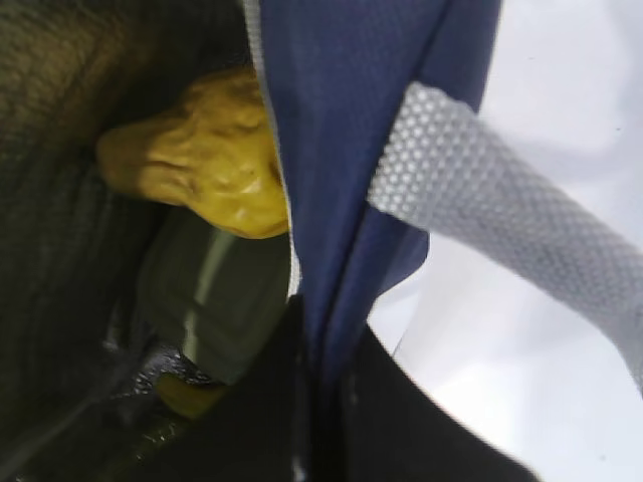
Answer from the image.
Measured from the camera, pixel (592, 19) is 0.27 meters away.
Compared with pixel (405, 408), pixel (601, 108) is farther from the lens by 0.20 meters.
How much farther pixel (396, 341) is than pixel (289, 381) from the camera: 0.22 meters.
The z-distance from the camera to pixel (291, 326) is 0.10 meters.
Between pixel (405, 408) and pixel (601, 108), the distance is 0.26 meters.
